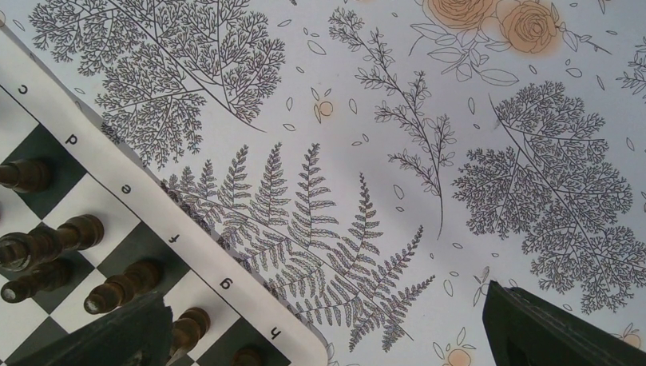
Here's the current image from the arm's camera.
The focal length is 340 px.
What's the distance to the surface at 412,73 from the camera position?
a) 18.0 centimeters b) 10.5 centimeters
a)
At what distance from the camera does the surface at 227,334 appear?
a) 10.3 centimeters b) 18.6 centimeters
b)
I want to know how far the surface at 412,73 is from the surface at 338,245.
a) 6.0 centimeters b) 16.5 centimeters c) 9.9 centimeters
c)
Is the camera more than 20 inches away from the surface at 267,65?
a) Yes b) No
b)
